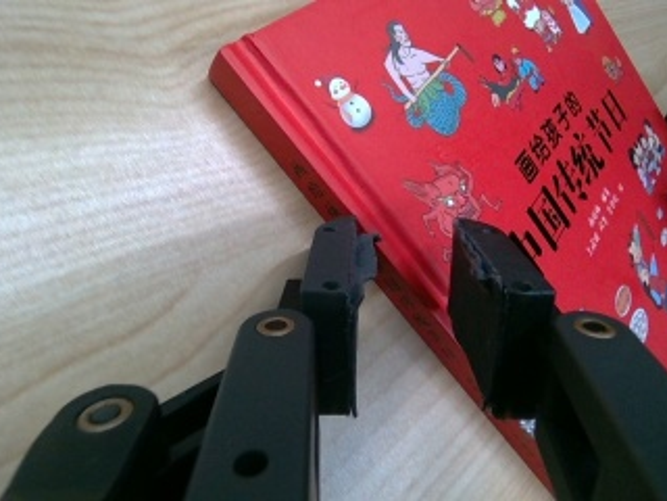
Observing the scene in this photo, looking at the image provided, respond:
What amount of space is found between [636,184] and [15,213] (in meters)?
0.201

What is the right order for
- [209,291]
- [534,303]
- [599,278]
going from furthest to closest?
[599,278] → [209,291] → [534,303]

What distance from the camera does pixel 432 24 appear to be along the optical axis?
0.124 m

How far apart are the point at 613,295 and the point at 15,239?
0.547ft

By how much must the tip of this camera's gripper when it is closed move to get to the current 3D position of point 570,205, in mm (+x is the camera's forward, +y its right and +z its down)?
(37, 63, -17)

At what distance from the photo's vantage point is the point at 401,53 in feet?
0.368

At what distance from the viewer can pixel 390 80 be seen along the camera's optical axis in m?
0.107

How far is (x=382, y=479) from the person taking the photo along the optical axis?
0.105m

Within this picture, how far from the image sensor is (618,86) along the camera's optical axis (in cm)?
18.4

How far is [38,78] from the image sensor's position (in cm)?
8.8

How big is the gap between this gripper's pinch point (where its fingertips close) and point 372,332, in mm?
20

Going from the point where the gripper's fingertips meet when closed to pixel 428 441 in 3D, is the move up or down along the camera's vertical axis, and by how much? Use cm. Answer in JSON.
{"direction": "down", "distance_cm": 4.7}

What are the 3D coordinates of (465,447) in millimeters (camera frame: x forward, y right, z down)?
(119, 36, 53)

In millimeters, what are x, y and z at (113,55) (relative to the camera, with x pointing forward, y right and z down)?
(96, -45, -40)

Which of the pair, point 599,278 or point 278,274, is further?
point 599,278

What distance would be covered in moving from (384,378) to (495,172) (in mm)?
64

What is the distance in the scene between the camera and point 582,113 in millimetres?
164

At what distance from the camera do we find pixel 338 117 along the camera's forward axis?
98 millimetres

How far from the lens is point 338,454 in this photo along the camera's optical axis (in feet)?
0.333

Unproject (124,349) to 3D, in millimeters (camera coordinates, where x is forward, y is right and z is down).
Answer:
(86, -38, 18)

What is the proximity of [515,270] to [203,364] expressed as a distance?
0.204 ft

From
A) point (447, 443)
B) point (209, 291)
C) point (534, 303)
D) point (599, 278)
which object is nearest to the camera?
point (534, 303)

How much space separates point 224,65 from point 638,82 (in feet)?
0.637

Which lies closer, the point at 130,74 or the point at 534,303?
the point at 534,303

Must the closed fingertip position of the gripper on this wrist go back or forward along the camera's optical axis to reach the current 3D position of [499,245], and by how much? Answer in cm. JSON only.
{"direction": "back", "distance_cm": 2.7}

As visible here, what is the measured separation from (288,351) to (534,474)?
10.5 centimetres

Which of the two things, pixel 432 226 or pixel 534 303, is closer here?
pixel 534 303
